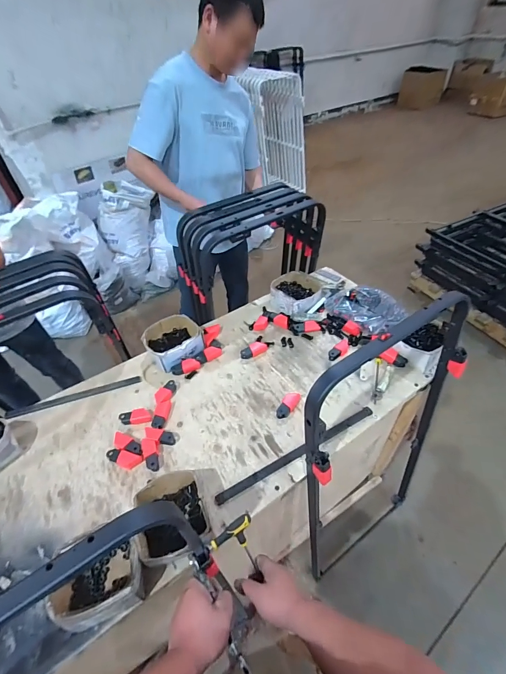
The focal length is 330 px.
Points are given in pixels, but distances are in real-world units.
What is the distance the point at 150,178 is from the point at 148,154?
9.2 cm

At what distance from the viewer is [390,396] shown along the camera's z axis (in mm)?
948

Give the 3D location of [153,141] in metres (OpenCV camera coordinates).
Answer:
(-0.376, -0.739, 1.231)

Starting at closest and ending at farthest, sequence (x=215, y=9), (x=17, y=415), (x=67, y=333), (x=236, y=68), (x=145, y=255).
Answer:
(x=17, y=415)
(x=215, y=9)
(x=236, y=68)
(x=67, y=333)
(x=145, y=255)

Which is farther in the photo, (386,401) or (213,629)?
(386,401)

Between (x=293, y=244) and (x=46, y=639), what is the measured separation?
142.5 centimetres

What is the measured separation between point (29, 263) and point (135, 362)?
0.420 meters

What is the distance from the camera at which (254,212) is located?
3.729 ft

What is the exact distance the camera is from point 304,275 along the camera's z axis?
1.243 meters

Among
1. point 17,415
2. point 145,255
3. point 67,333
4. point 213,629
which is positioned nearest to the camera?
point 213,629

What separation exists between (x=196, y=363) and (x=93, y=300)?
0.349 meters

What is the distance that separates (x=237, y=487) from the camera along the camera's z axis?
76.8 centimetres

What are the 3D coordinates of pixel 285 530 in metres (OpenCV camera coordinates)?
(0.111, 0.670, 1.130)

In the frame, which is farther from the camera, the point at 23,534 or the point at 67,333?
the point at 67,333

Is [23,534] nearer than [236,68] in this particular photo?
Yes

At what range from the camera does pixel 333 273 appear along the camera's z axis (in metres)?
1.397

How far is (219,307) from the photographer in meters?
2.094

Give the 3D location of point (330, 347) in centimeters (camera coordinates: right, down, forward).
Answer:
(25.4, 3.3, 107.2)

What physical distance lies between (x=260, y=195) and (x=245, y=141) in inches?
17.99

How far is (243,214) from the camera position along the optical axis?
111.6 centimetres

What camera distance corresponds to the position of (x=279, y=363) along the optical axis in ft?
3.441

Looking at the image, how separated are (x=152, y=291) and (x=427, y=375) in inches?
89.45

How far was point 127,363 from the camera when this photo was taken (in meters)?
1.073
